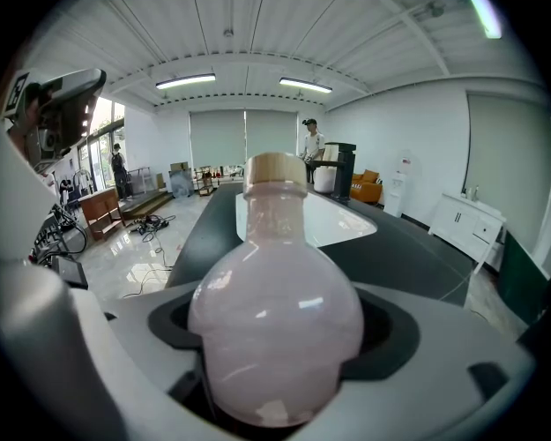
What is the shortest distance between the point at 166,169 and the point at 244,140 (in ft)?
8.63

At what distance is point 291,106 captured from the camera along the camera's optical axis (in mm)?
3234

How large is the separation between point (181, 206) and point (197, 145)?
2.07 meters

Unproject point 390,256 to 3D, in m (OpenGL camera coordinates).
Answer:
(0.167, -0.053, -0.153)

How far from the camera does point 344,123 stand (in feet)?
9.62

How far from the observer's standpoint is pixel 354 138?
2.78 m

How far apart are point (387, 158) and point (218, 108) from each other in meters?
4.52

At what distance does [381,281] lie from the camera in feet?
0.39

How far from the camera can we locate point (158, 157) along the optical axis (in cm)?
300.9

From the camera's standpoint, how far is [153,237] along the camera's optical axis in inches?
59.28

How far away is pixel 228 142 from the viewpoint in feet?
11.58

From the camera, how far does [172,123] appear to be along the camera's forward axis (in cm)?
274.2

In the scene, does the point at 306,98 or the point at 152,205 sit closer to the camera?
the point at 152,205

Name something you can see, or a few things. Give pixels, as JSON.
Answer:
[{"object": "bottle", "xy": [274, 321]}]

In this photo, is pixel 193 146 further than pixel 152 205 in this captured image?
Yes

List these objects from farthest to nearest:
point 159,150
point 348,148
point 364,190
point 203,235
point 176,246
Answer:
point 159,150 > point 364,190 > point 176,246 > point 348,148 > point 203,235

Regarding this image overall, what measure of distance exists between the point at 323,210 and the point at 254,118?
4.36 m

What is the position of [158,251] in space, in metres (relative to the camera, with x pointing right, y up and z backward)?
(-1.402, -0.384, -1.256)
